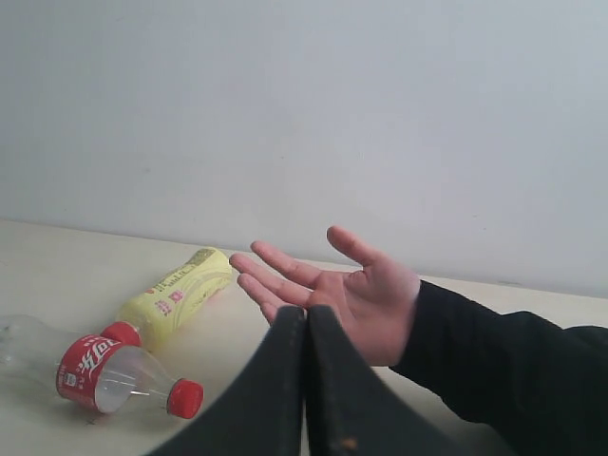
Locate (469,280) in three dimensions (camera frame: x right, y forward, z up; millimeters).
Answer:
(257, 725, -109)

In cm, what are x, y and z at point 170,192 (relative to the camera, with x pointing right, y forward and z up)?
(-21.8, 77.5, 2.9)

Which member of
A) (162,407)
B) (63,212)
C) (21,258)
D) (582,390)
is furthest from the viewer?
(63,212)

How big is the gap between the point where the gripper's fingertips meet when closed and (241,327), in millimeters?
481

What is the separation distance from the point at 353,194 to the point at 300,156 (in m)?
0.099

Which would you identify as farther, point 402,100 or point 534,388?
point 402,100

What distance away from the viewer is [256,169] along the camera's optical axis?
2.386ft

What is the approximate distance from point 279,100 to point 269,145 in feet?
0.232

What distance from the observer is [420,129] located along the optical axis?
25.69 inches

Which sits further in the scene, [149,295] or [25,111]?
[25,111]

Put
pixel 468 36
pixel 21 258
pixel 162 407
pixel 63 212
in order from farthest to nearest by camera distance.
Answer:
pixel 63 212, pixel 21 258, pixel 468 36, pixel 162 407

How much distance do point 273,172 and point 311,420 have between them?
0.636 metres

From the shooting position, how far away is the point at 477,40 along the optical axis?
595 millimetres

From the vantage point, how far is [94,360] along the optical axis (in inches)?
16.91

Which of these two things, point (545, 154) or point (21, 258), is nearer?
point (545, 154)

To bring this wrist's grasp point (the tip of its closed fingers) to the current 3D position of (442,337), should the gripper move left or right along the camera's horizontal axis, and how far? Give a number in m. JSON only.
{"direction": "right", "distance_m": 0.096}

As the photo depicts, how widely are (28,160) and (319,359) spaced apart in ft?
2.842

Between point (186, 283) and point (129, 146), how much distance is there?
295 mm

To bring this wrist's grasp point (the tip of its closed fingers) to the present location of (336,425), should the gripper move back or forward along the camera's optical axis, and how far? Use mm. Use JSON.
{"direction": "back", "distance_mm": 52}

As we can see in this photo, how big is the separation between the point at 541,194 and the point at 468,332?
0.410 metres

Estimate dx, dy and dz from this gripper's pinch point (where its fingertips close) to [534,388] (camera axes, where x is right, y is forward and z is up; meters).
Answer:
(0.146, 0.177, -0.080)

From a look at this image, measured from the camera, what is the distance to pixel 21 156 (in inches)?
31.79

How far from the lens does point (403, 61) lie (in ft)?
2.042

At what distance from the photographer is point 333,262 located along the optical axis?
760mm

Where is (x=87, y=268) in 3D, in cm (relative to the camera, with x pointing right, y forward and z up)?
(-32.3, 70.9, -8.8)

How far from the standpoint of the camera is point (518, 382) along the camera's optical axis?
30.0 cm

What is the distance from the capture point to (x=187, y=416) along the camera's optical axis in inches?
16.48
